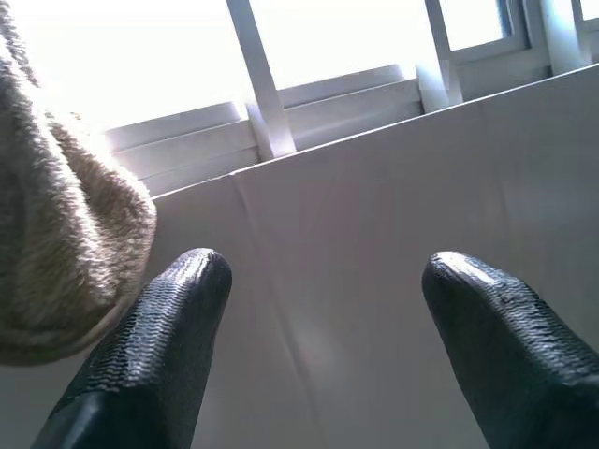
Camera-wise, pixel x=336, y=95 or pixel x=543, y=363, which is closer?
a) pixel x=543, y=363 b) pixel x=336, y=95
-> a) pixel x=543, y=363
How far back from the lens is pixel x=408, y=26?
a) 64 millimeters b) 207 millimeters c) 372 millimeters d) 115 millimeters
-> c) 372 millimeters
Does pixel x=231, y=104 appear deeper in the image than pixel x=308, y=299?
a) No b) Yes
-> b) Yes
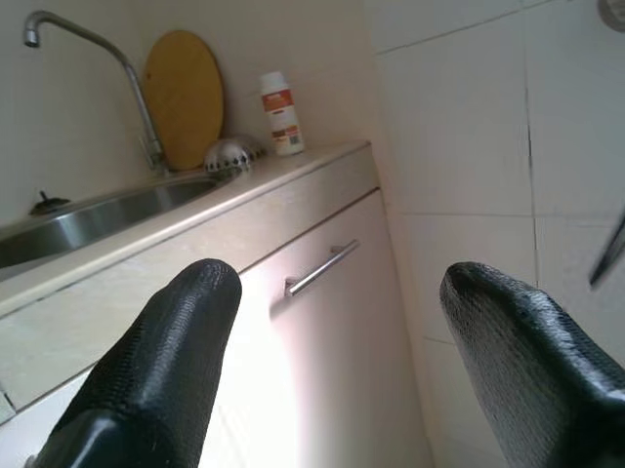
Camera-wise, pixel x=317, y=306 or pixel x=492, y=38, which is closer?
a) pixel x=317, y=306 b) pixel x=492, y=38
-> b) pixel x=492, y=38
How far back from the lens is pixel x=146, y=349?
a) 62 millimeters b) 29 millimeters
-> a) 62 millimeters
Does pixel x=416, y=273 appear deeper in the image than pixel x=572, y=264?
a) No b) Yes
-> b) Yes
